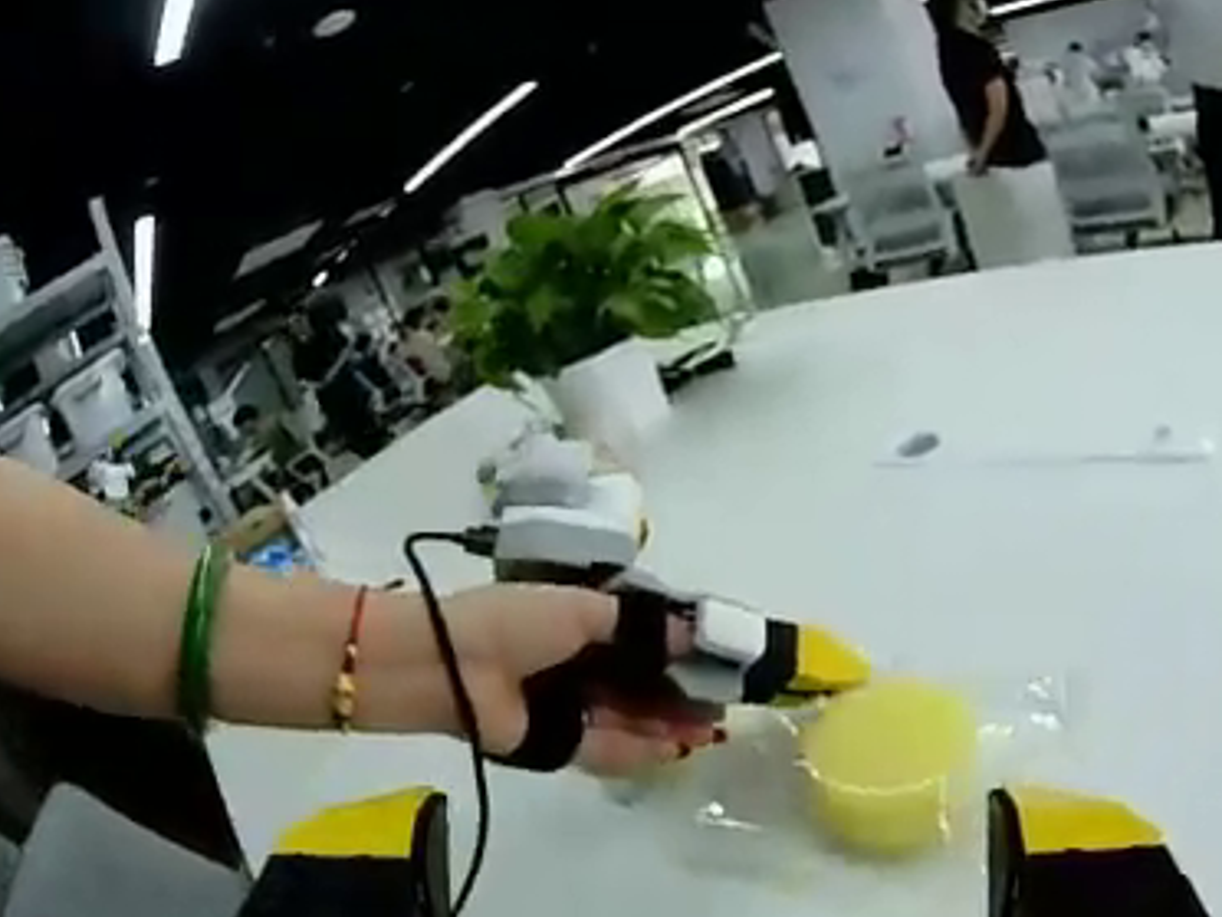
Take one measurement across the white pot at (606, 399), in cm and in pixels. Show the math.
Physical span: about 13.6 cm
Edges: (563, 421), (659, 378)
Span in the image = sqrt((659 - 563)^2 + (421 - 378)^2) = 105 px
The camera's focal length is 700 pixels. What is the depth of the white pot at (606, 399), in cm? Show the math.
Depth = focal length * physical span / span in the image = 700 * 13.6 / 105 = 90.7 cm
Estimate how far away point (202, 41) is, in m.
2.02
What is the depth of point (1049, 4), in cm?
427.3
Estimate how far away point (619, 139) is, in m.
5.02
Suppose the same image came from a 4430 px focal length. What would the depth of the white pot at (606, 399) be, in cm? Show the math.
Depth = focal length * physical span / span in the image = 4430 * 13.6 / 105 = 573.8 cm
